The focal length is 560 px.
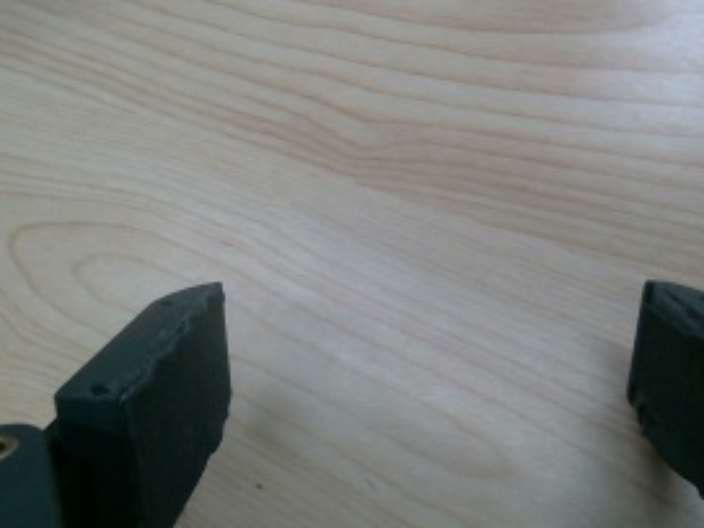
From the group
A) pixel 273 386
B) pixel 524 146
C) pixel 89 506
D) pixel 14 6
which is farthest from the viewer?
pixel 14 6

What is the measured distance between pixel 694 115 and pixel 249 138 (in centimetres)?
10.9

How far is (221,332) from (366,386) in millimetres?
31

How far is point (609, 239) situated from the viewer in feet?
0.382

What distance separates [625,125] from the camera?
0.430 feet

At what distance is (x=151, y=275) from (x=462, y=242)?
0.070m

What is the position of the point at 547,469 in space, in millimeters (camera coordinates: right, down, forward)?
(34, 36, 96)

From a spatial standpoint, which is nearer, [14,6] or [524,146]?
[524,146]

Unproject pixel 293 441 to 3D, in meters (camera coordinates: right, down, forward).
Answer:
(-0.011, 0.033, 0.105)

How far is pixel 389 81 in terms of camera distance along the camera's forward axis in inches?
5.90

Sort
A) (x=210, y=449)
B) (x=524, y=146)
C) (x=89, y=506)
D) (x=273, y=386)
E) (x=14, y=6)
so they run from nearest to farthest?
(x=89, y=506)
(x=210, y=449)
(x=273, y=386)
(x=524, y=146)
(x=14, y=6)

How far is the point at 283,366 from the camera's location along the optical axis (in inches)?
4.45

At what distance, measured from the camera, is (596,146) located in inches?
5.08

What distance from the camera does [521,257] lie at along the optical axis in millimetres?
117

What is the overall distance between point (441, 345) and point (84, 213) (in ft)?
0.305

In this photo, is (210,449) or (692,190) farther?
(692,190)

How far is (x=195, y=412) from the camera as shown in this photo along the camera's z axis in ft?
0.262

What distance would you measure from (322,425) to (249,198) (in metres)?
0.059

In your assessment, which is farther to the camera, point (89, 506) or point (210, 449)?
point (210, 449)

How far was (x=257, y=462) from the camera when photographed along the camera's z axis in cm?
10.4

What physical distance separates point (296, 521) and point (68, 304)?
0.071 meters

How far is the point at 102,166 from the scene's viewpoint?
5.86 inches

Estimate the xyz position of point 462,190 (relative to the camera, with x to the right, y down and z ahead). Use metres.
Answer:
(0.025, -0.017, 0.129)
